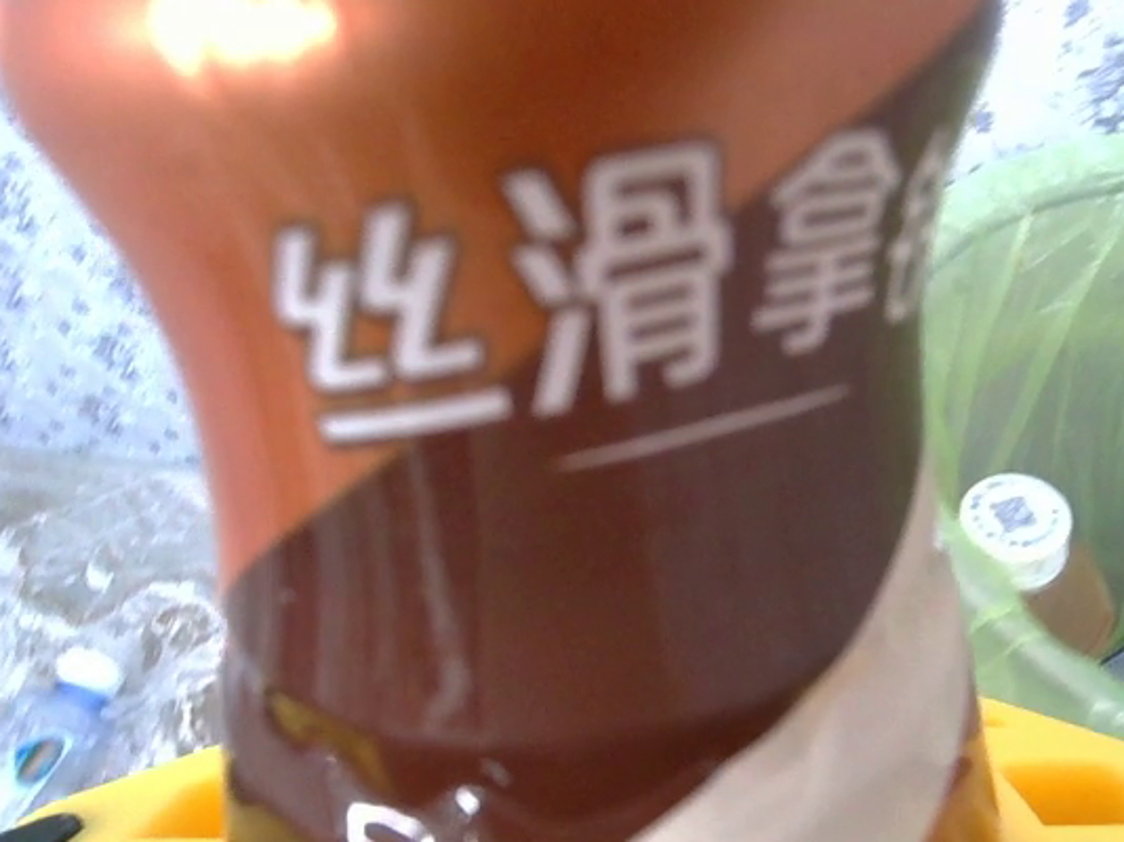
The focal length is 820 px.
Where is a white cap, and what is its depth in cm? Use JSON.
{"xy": [1015, 516], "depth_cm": 24.0}
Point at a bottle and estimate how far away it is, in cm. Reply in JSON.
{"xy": [38, 758], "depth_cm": 48.7}
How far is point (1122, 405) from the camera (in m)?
0.362
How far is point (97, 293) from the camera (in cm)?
56.5
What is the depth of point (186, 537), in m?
0.604
